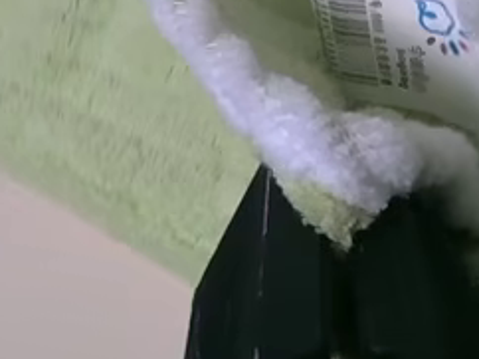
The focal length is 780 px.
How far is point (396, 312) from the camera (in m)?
0.083
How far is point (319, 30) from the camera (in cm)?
12.4
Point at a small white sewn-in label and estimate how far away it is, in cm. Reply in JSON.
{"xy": [396, 42], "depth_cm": 11.7}
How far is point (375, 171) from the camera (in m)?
0.097
